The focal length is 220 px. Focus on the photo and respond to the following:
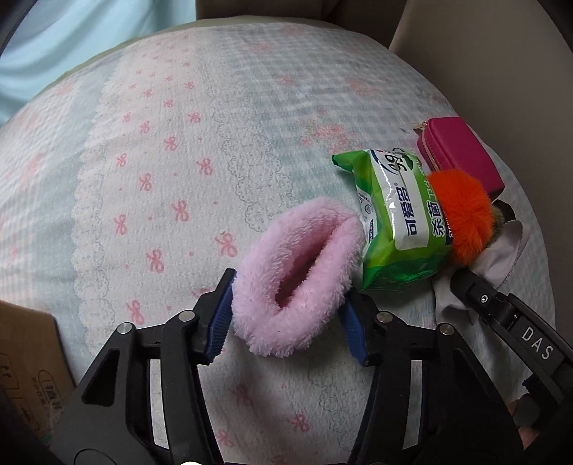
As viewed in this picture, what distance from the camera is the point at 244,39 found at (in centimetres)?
25.9

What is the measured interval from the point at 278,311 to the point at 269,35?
15.48 inches

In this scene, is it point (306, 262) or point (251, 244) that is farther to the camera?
point (251, 244)

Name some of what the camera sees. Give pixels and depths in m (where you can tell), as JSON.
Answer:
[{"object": "fluffy pink band", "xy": [296, 275]}, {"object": "pompom", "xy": [462, 211], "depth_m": 0.104}, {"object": "green wipes pack", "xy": [397, 222], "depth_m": 0.095}]

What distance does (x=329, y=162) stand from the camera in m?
0.167

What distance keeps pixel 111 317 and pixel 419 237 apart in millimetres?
186

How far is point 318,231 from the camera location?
97 mm

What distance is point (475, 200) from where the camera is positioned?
4.11 inches

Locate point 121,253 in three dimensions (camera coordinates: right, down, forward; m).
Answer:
(-0.111, 0.023, 0.115)

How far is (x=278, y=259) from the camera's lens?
9.0 cm

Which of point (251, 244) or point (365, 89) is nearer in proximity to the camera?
point (251, 244)

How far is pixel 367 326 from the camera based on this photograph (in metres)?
0.072

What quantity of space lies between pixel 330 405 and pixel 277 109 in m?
0.234

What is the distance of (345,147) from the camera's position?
0.176m

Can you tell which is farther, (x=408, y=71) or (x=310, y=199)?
(x=408, y=71)

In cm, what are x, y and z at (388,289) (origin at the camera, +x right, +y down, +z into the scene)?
(5.9, 4.1, 11.4)

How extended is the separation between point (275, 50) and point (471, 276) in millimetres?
341

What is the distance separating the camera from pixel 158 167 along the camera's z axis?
14.5cm
